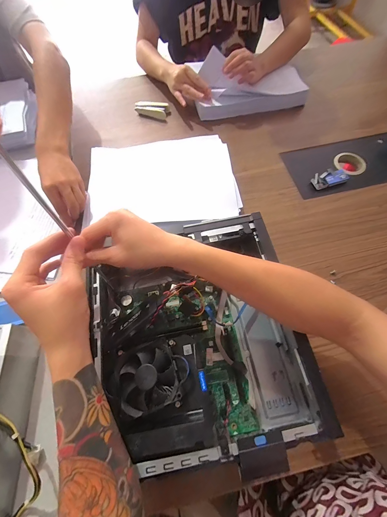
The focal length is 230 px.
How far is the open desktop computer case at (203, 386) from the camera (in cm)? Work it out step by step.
Opposite edges: (157, 223), (254, 480)
Actual span ≈ 42.1 cm
Span in the image = √((254 − 157)² + (480 − 223)²) = 275 px
Depth = focal length × actual span / span in the image = 230 × 42.1 / 275 = 35.2 cm
